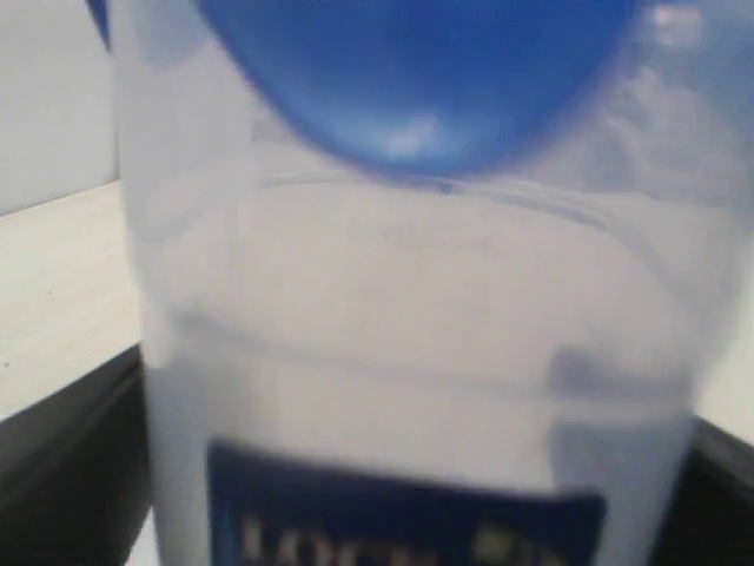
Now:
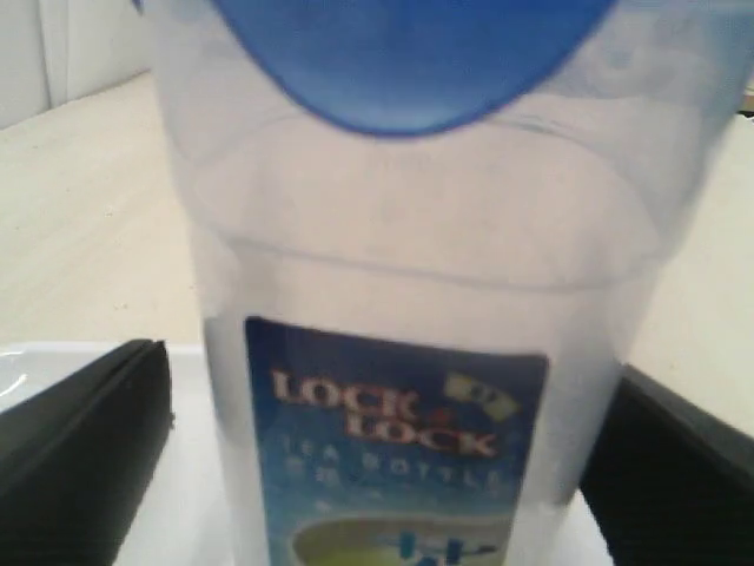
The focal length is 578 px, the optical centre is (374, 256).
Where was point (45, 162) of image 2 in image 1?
[101, 230]
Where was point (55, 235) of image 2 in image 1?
[90, 302]
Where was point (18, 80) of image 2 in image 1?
[93, 153]
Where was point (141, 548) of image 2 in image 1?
out of view
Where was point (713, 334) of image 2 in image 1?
out of view
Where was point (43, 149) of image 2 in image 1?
[103, 217]
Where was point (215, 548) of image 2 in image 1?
out of view
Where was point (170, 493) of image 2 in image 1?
out of view
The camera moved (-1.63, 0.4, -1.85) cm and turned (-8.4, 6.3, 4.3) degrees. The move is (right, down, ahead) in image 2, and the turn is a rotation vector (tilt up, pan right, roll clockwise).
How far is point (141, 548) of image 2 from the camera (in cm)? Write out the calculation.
In image 1: out of view, so can't triangulate
Depth by eye ≈ 17.1 cm
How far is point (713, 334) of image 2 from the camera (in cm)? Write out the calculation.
In image 1: out of view, so can't triangulate
Depth by eye ≈ 28.1 cm
